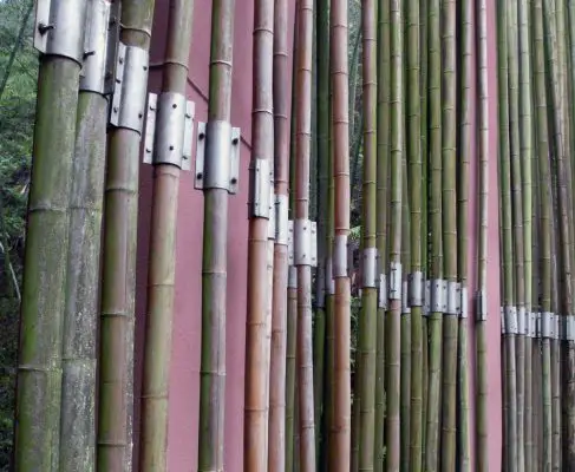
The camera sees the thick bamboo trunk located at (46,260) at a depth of 2.60 m.
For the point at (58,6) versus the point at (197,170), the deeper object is the point at (197,170).
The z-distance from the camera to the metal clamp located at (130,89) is 2.91 m.
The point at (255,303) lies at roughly 3.40 m from the camera.
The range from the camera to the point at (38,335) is 2.56 m.
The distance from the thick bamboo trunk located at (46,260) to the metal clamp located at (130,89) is 0.55 m.
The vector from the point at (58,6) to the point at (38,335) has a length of 0.77 m.
